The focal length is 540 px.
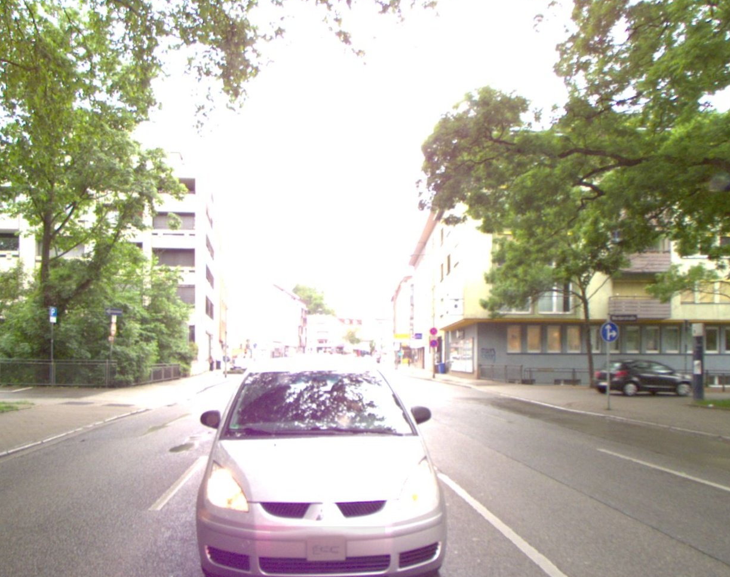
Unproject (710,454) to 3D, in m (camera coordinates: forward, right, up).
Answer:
(10.26, 6.09, -3.02)

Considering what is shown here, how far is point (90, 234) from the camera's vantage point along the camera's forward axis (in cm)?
2436

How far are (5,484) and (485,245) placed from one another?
31.5 meters

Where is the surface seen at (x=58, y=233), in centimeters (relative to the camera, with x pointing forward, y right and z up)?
(2427, -1434, 257)

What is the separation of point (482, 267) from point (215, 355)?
36308 millimetres

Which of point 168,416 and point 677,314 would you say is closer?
point 168,416

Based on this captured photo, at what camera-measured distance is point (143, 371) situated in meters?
24.2

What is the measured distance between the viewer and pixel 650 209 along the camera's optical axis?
22282mm

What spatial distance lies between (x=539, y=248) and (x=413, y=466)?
2007 cm

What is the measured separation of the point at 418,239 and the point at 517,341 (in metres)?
33.8

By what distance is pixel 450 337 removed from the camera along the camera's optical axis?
4957cm

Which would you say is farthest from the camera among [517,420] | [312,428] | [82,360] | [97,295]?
[97,295]

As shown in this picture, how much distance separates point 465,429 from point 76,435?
8558 mm

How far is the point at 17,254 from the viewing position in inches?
1458

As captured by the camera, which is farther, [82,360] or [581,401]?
[82,360]

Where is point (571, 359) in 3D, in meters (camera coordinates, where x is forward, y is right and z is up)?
(36.37, 12.95, -4.72)

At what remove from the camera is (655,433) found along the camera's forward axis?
12.7 meters

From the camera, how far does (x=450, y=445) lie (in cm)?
979

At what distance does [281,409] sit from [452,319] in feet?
116

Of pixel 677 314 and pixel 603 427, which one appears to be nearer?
pixel 603 427

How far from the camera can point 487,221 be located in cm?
2162

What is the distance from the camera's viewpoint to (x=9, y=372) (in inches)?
891

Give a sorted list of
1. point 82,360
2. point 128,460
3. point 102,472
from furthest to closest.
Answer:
point 82,360
point 128,460
point 102,472
